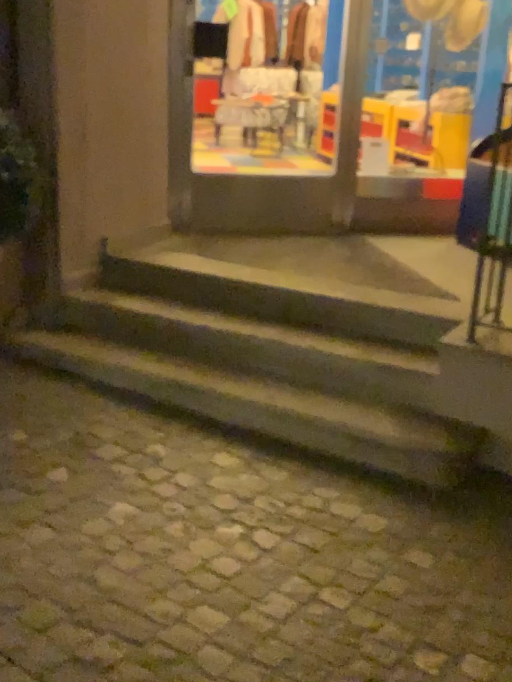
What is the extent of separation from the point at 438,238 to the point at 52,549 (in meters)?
3.08

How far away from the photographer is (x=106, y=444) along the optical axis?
303 centimetres

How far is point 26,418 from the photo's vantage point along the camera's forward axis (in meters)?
3.15

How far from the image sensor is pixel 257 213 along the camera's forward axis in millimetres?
4864

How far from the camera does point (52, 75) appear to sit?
3548 mm

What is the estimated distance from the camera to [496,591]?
2387mm

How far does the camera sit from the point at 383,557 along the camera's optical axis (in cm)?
250

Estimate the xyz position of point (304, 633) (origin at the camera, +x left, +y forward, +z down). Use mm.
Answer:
(-115, 2174, 699)

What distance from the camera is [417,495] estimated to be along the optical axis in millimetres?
2864

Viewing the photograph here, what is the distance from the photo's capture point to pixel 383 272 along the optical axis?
4.02 m

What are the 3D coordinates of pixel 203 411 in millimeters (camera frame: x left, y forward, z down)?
(190, 3259, 252)

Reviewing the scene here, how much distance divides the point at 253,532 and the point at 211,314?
51.8 inches

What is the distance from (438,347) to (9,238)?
1.70m

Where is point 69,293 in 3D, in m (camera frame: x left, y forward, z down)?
(0.82, 3.94, -0.21)

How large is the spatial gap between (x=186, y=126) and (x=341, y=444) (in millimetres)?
2271

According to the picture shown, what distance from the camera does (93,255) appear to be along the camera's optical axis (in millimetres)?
4027

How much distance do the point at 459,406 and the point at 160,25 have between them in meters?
2.28
